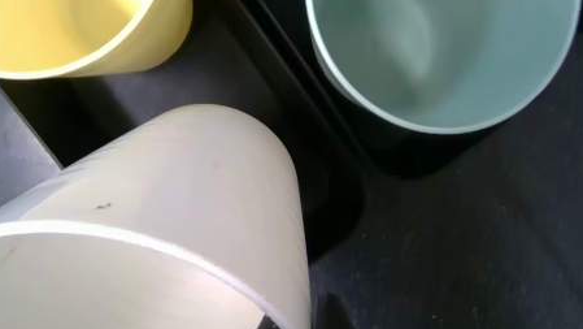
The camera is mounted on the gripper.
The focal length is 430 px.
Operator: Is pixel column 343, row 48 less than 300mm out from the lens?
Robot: yes
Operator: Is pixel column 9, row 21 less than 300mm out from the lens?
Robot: yes
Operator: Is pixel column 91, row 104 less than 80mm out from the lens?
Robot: no
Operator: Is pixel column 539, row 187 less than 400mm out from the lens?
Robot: yes
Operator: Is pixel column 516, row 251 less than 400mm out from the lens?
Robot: yes
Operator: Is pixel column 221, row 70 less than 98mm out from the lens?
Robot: no
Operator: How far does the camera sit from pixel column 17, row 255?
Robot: 88mm
